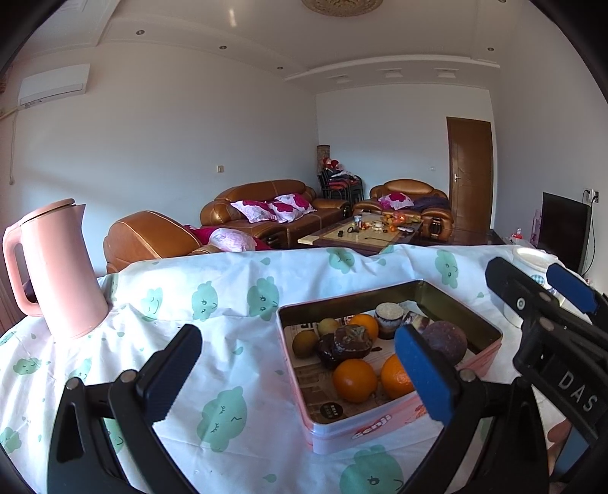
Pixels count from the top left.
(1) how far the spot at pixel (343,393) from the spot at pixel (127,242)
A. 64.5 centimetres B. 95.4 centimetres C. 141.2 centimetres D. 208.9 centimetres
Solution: C
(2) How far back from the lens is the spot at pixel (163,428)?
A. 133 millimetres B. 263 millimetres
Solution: A
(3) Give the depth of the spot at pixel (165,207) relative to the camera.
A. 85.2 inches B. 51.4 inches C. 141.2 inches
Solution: A
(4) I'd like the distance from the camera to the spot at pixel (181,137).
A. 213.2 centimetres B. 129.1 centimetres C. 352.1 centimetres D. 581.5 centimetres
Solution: A
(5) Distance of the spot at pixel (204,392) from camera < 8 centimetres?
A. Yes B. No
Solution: B
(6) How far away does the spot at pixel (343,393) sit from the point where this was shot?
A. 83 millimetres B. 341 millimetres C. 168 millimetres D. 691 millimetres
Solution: C
